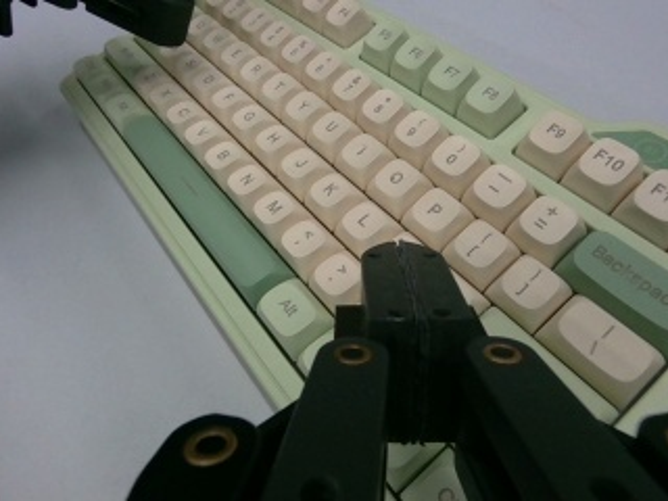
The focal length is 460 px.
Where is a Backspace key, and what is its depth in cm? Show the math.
Location: (637, 282)
Edge pixels: (616, 314), (655, 263)
Span in the image = √((655 - 616)² + (314 - 263)²) = 64 px
Real span ≈ 1.7 cm
Depth = focal length · real span / span in the image = 460 · 1.7 / 64 = 12.2 cm
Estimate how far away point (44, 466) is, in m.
0.156
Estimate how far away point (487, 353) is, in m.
0.066
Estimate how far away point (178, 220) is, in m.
0.175
